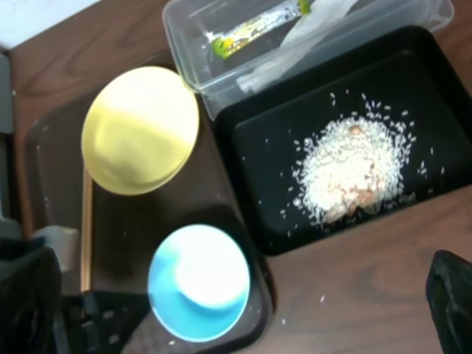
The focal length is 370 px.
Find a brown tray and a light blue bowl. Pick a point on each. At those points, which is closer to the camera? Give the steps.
Brown tray: pixel (136, 220), depth ~ 50.1 cm
Light blue bowl: pixel (200, 269), depth ~ 44.8 cm
Compare the depths: 44.8 < 50.1
Answer: light blue bowl
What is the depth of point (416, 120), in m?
0.420
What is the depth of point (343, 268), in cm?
40.8
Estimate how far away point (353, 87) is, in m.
0.454
